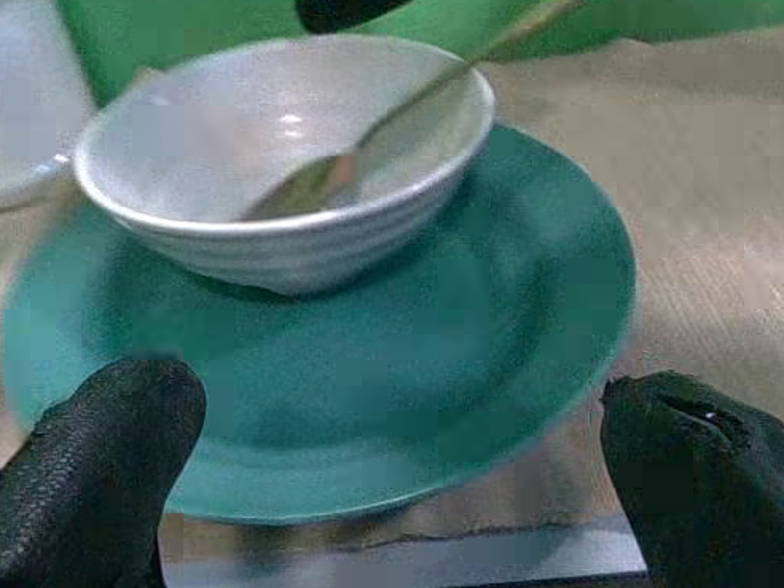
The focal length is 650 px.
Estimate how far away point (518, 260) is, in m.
0.241
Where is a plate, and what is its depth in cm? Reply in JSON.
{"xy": [365, 397], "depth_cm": 21.5}
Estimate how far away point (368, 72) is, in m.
0.276
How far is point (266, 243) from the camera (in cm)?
18.8
